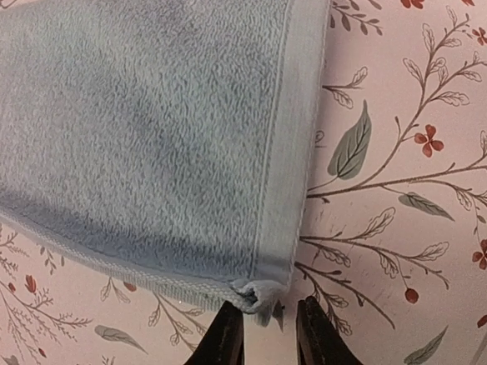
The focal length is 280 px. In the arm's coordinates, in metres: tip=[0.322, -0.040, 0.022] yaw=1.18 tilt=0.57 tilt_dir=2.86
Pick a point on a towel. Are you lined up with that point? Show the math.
Towel: pixel (158, 104)
Spot straight below the gripper: (271, 300)
Offset right in the image ≈ -0.047 m
Offset up in the image ≈ 0.081 m
Image right, in the arm's axes = (cos(yaw), sin(yaw)) = (cos(1.18), sin(1.18)) = (0.381, 0.925)
Image up, in the arm's axes = (-sin(yaw), cos(yaw)) = (-0.925, 0.381)
Move = offset right * image right + offset up * image up = -0.047 * (0.381, 0.925) + 0.081 * (-0.925, 0.381) = (-0.093, -0.013) m
New position = tip + move = (0.322, -0.040) + (-0.093, -0.013) = (0.229, -0.053) m
Length of the move = sqrt((-0.093)^2 + (-0.013)^2) = 0.094 m
Lined up (within 0.02 m)? 0.094 >= 0.02, so no
